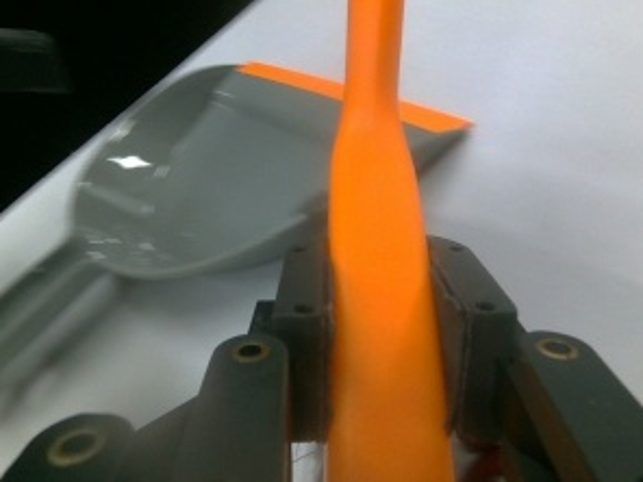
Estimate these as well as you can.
Which has the larger depth value, the point at <359, 289> or the point at <604, 257>?
The point at <604, 257>
Range to the point at <320, 168>? I need it in centimeters.
22.4 centimetres
camera to the point at <305, 368> distance pls
I need it in centimeters.
7.4 centimetres
please estimate depth for the point at <366, 239>
I need it in centimeters.
8.4 centimetres
Which of the point at <442, 268> or the point at <181, 307> is the shorter distance from the camera?
The point at <442, 268>
Judging from the image, how far is the point at <359, 289> from the point at <604, 257>? I need it in centimeters.
10.2 centimetres
